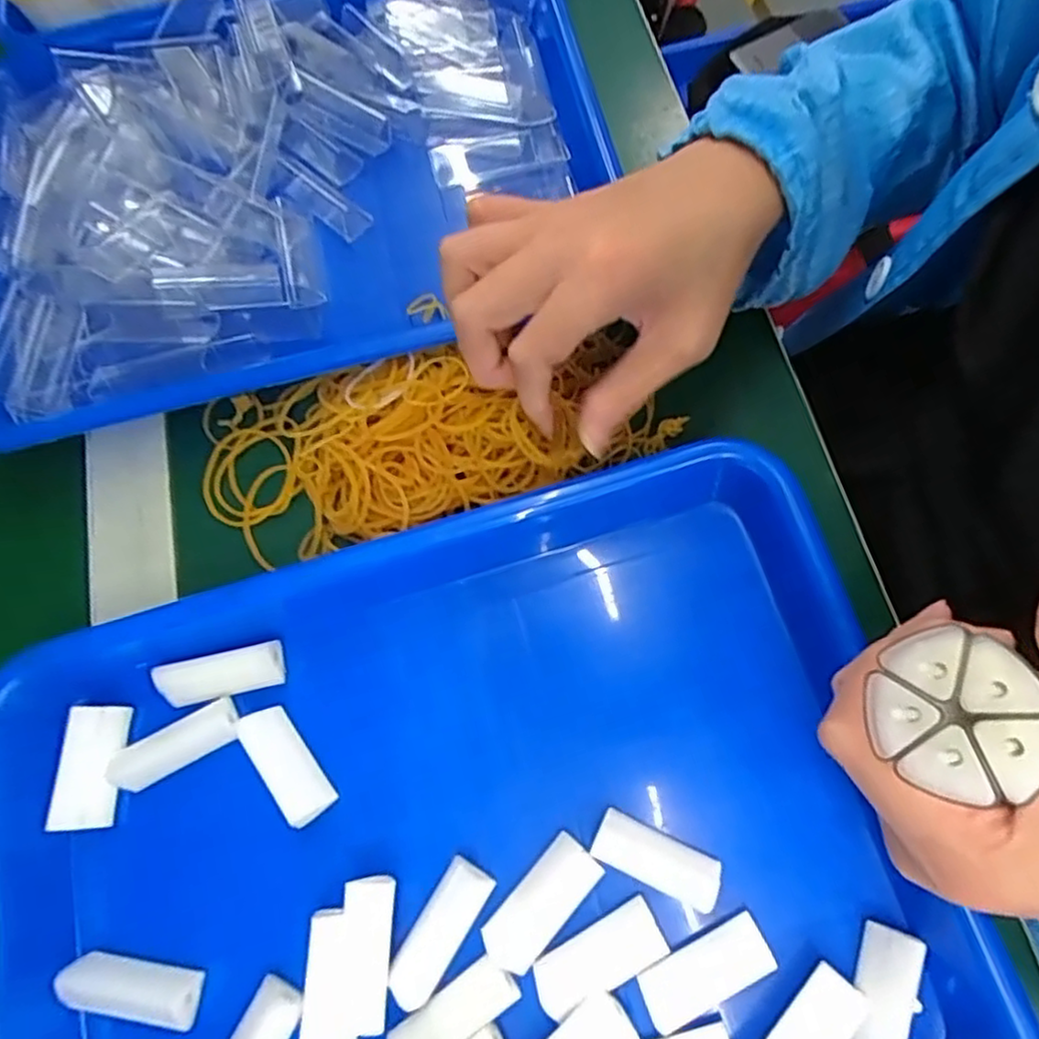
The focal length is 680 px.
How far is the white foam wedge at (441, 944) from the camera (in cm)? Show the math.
Endpoints: (476, 866), (397, 1004)
Physical size ≈ 5.7 cm
Apparent size = sqrt((476 - 397)^2 + (1004 - 866)^2) = 159 px
Depth = focal length * physical size / apparent size = 680 * 5.7 / 159 = 24.4 cm
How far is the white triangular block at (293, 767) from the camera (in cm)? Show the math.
Endpoints: (252, 712), (316, 819)
Physical size ≈ 4.8 cm
Apparent size = sqrt((316 - 252)^2 + (819 - 712)^2) = 125 px
Depth = focal length * physical size / apparent size = 680 * 4.8 / 125 = 26.1 cm
